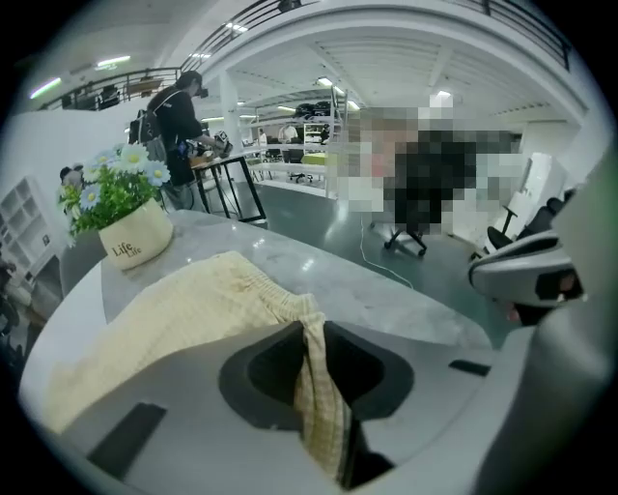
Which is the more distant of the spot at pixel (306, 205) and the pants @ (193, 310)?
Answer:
The spot at pixel (306, 205) is further away.
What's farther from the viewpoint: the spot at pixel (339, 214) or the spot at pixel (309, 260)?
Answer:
I'd go with the spot at pixel (339, 214).
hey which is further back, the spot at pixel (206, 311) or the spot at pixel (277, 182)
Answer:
That would be the spot at pixel (277, 182).
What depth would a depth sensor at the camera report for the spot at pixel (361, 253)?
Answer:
Around 130 cm.
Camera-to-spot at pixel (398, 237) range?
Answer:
The depth is 149 cm.
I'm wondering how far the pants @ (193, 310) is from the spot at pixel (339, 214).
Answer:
It's about 189 cm.
